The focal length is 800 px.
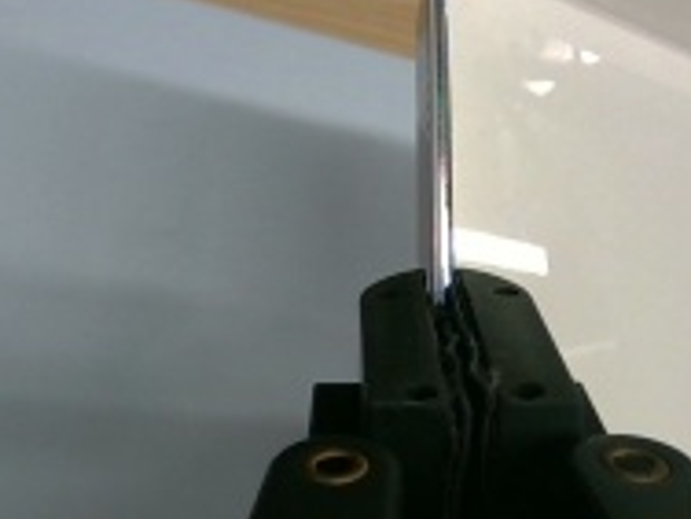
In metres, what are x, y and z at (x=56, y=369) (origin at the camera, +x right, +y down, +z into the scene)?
(-0.074, 0.029, 0.206)

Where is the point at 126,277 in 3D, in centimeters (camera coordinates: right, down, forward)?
(-6.2, 0.5, 22.7)

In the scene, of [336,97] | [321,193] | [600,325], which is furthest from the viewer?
[336,97]

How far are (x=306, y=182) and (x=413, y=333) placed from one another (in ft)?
0.60

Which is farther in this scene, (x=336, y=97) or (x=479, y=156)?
(x=336, y=97)

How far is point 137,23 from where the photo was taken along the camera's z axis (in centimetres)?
27.8

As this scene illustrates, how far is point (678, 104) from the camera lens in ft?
0.74

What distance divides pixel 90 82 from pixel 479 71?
128mm

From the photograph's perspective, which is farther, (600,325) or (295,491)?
(600,325)

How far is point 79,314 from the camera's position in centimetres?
21.6

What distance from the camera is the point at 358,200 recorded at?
0.909 ft

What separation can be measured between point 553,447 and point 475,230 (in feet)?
0.34

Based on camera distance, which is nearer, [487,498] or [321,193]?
[487,498]

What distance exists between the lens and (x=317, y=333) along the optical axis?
242 millimetres

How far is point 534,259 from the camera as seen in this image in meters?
0.18

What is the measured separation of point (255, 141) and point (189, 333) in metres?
0.08

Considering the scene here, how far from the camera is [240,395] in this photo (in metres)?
0.22

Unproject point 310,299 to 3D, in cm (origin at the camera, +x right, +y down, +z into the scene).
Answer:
(-1.1, 1.3, 24.7)

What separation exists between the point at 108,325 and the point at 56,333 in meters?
0.01

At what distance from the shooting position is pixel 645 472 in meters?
0.07

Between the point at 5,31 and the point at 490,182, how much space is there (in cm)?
16.3

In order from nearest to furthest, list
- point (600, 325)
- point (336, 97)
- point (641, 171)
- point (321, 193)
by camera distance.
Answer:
point (600, 325)
point (641, 171)
point (321, 193)
point (336, 97)

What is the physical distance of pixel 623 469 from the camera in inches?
2.76
